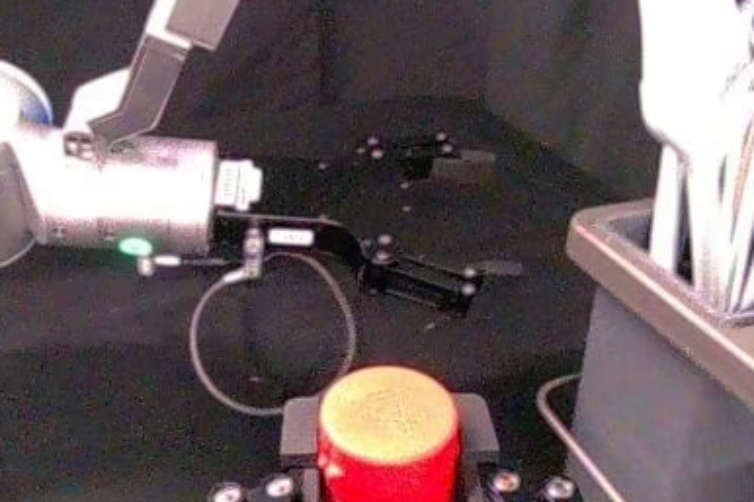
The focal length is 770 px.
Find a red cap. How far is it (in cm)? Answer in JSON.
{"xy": [387, 424], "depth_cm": 13.9}
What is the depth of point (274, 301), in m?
0.49
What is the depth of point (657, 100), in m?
0.23
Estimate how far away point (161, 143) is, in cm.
37.0
